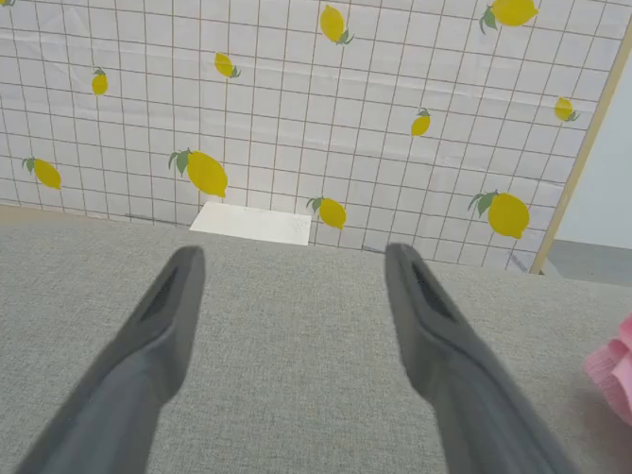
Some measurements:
### I want to know how far the lemon-patterned wall panel at column 258, row 74 is from the camera.
[a] 829 mm
[b] 83 mm
[c] 178 mm
[d] 384 mm
a

### Of the surface at column 413, row 460 and the surface at column 324, row 378, which has the smaller depth?
[a] the surface at column 324, row 378
[b] the surface at column 413, row 460
b

### hey which is further back, the surface at column 251, row 133 or the surface at column 618, row 461
[a] the surface at column 251, row 133
[b] the surface at column 618, row 461
a

### Please tell me the depth of the surface at column 451, row 125 as seen from the camera.
[a] 1491 mm
[b] 865 mm
[c] 2569 mm
[d] 502 mm
b

### Estimate how far the surface at column 618, row 461 lies from the lemon-patterned wall panel at column 258, row 74 in the physical scene.
[a] 756 mm
[b] 410 mm
a

### Which of these is closer to the viewer: the surface at column 213, row 109 or the surface at column 606, row 160?
[a] the surface at column 606, row 160
[b] the surface at column 213, row 109
b

